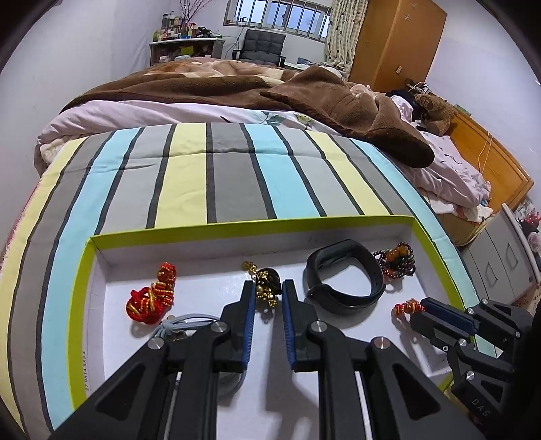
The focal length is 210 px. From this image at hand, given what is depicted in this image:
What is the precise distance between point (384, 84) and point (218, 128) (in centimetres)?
197.7

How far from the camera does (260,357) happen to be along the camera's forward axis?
106mm

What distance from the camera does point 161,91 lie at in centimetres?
42.5

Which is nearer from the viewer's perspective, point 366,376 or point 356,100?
point 366,376

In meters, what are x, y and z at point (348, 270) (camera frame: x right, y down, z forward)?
(0.065, 0.030, 0.156)

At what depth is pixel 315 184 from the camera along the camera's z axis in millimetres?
225

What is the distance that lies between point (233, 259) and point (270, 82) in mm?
693

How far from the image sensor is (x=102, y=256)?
0.10m

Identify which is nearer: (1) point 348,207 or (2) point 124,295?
(2) point 124,295

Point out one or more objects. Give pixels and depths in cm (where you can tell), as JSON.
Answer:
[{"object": "black-and-gold bead bracelet", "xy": [267, 283]}, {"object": "grey hair tie", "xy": [184, 325]}, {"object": "red-and-gold bead bracelet", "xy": [407, 307]}, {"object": "red-and-gold knotted bracelet", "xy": [152, 300]}, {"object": "black fitness band", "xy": [345, 286]}, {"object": "brown blanket", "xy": [338, 98], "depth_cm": 50.3}]

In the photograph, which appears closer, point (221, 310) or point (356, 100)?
point (221, 310)

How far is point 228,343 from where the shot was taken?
0.239 feet

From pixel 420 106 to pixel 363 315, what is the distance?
1.64 m

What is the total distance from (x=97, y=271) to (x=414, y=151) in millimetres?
652

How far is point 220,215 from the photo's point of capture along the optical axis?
0.551 feet

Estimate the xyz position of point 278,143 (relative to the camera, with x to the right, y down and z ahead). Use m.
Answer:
(0.015, -0.120, 0.260)

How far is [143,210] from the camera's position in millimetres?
156

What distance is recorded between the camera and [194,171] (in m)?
0.20
